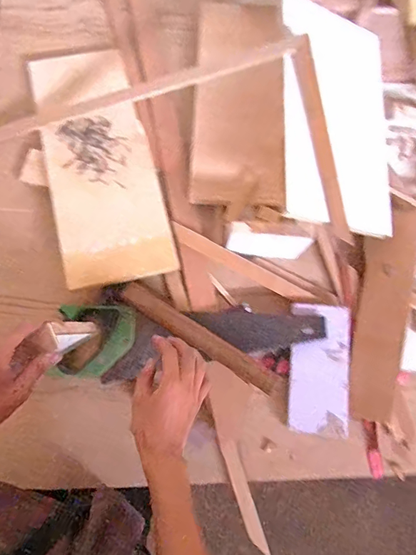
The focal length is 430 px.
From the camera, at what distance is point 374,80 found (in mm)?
733

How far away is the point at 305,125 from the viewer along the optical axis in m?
0.62

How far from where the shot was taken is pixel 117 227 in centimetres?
69.2

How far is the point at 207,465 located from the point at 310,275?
342 mm

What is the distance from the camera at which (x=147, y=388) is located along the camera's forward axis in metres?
0.53

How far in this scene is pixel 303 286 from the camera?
69.7 centimetres

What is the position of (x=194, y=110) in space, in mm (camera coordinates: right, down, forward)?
(-24, -292, 743)

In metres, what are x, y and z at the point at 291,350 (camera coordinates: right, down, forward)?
(0.132, 0.115, 0.679)

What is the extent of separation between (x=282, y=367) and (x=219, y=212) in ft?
0.90

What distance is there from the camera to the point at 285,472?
2.136 ft

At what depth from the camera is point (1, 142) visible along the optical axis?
0.72 meters

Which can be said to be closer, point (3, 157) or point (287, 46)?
point (287, 46)

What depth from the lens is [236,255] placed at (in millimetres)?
705

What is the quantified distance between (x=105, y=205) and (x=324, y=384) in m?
0.45

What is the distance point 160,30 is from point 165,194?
1.090 feet

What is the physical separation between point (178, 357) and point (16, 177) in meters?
0.42

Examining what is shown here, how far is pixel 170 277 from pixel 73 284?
0.500ft

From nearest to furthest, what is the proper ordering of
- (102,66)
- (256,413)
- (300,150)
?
(300,150)
(256,413)
(102,66)

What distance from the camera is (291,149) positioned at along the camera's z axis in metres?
0.61

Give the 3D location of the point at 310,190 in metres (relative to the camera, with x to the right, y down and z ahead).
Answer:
(0.147, -0.124, 0.610)

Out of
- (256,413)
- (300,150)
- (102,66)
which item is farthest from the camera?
(102,66)

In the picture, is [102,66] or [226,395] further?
[102,66]

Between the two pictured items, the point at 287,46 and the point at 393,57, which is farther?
the point at 393,57
